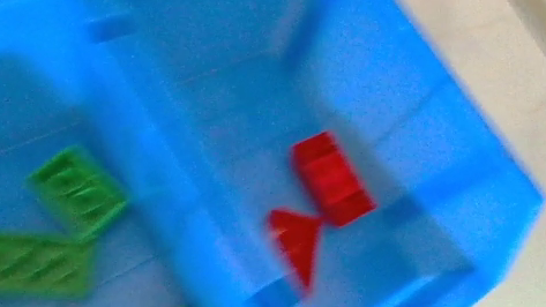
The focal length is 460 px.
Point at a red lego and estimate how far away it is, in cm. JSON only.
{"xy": [330, 179], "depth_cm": 30.9}
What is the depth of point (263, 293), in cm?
17.8
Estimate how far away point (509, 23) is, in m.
0.44
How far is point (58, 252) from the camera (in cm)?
25.3
